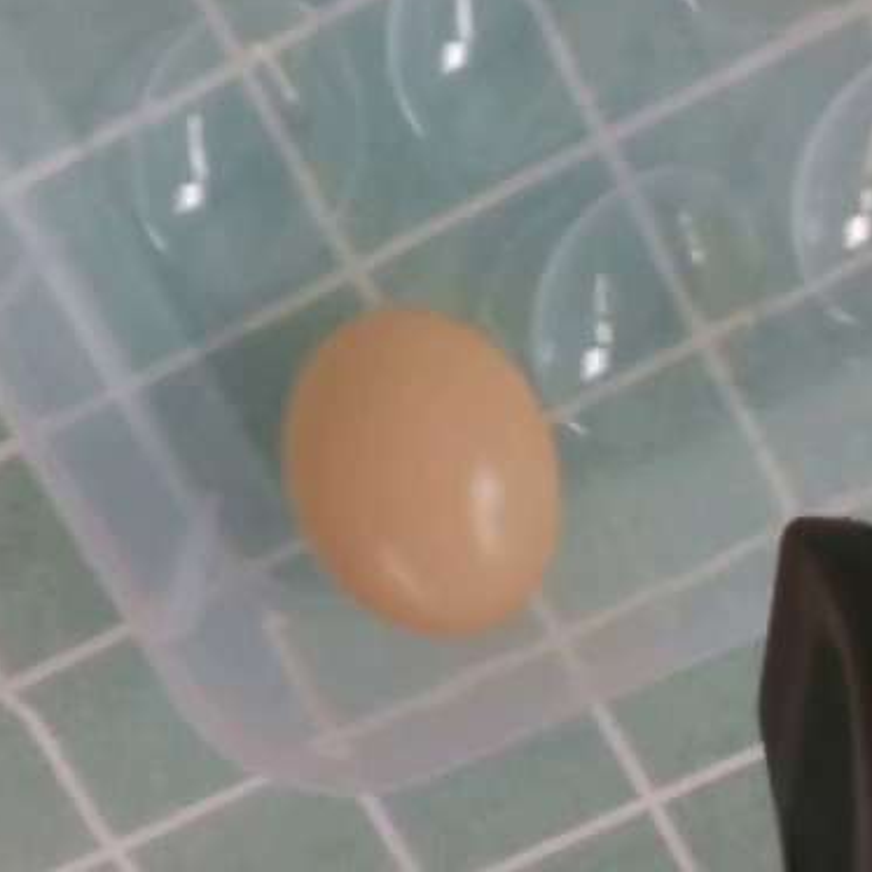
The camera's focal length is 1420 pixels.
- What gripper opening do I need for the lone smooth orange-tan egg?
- Around 0.041 m, I'd say.
